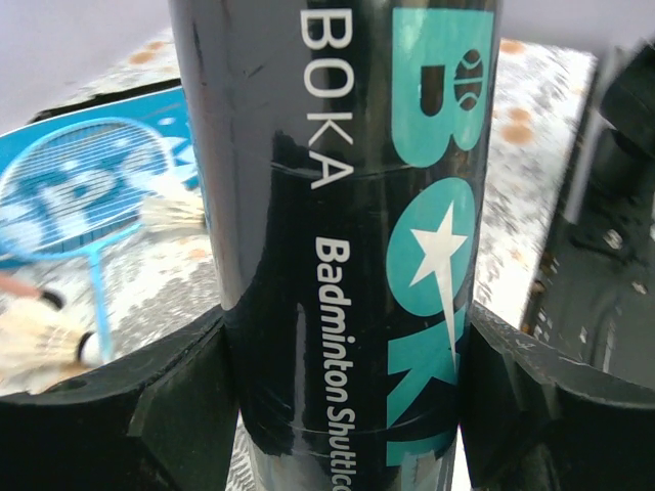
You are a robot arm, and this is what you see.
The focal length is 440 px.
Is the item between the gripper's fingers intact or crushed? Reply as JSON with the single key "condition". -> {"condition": "intact"}
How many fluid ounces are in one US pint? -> 16 fluid ounces
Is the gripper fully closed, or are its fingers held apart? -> held apart, around an object
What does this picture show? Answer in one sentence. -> A gripper with black fingers holds a dark BOKA badminton shuttlecock tube above a speckled surface, with shuttlecocks and a blue packet picturing a racket in the background.
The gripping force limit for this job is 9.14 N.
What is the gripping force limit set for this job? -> 9.14 N
Please tell me whether point (531,141) or the tube at (345,204) is farther from the camera. -> point (531,141)
whether point (232,114) is farther from the viewer than point (80,160)
Write 1 for yes and 0 for no. -> 0
So which is further, point (365,323) or point (603,463)? -> point (365,323)
Report the depth value at point (386,243). -> 7.6 cm
